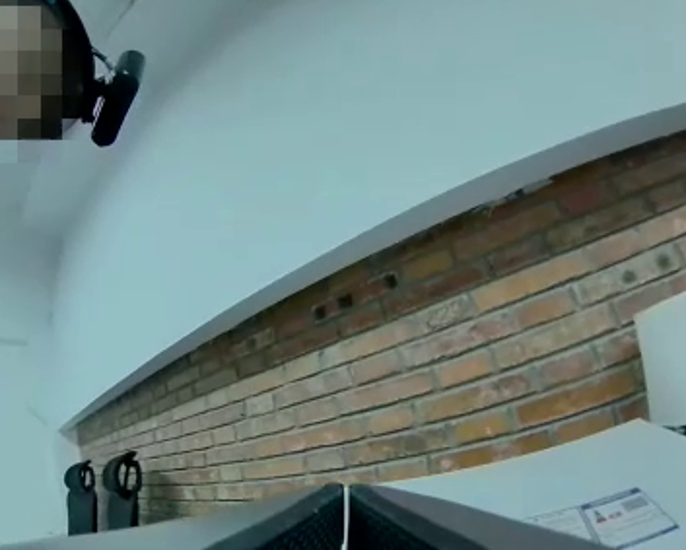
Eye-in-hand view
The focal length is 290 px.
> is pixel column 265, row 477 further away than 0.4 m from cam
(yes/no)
yes
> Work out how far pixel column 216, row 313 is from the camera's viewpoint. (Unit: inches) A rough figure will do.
28 in
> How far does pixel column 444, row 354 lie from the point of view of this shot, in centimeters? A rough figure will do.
56 cm
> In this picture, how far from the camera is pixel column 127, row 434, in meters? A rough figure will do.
1.10 m
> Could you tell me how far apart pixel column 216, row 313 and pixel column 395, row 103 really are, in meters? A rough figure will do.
0.64 m
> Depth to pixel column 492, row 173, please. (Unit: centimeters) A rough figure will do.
48 cm
